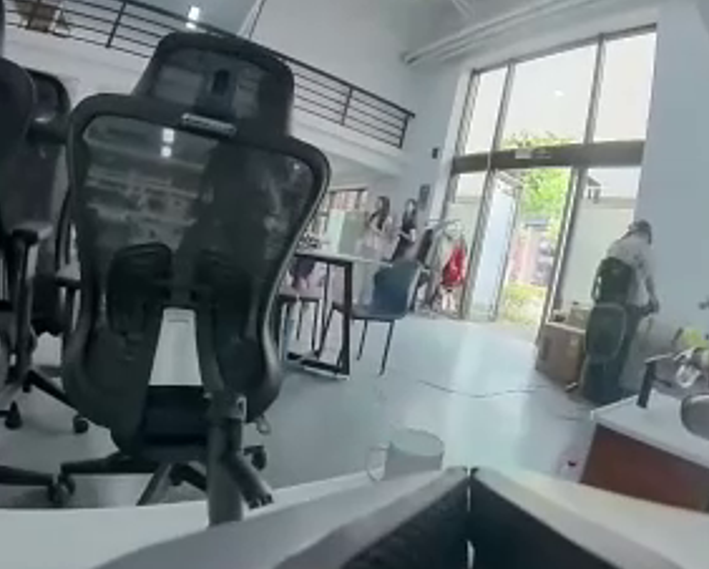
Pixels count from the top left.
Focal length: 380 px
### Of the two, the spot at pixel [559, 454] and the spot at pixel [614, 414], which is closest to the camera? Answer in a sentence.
The nearer one is the spot at pixel [614, 414].

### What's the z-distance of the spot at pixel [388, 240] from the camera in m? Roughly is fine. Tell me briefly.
Looks like 5.5 m.

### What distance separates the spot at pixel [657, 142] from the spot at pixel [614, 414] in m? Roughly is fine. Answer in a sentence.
It comes to 3.6 m.

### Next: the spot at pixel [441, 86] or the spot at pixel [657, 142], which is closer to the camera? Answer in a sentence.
The spot at pixel [657, 142] is closer.

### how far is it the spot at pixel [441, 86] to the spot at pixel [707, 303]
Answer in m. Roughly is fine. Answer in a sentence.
My estimate is 5.4 m.

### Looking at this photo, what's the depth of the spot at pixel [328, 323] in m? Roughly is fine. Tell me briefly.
2.7 m.

